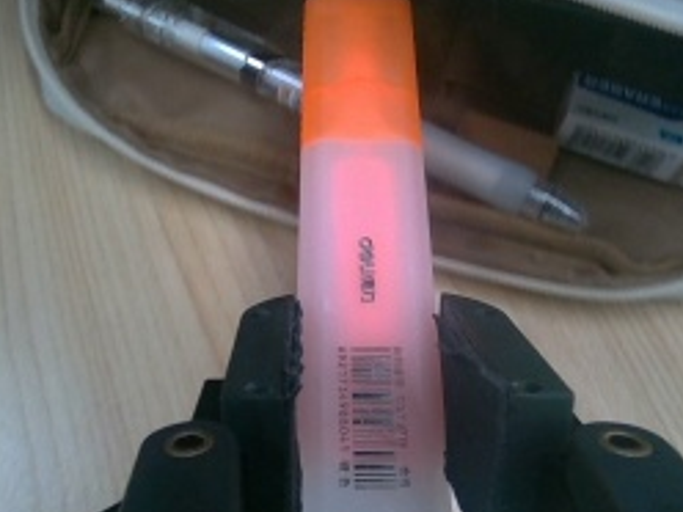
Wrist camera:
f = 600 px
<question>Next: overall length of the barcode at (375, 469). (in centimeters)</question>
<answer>1.8 centimeters.</answer>
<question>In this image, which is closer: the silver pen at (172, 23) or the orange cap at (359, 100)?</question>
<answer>The orange cap.</answer>
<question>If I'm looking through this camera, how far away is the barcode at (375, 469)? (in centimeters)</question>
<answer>7.6 centimeters.</answer>
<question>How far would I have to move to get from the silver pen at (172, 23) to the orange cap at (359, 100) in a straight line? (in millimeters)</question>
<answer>101 millimeters.</answer>
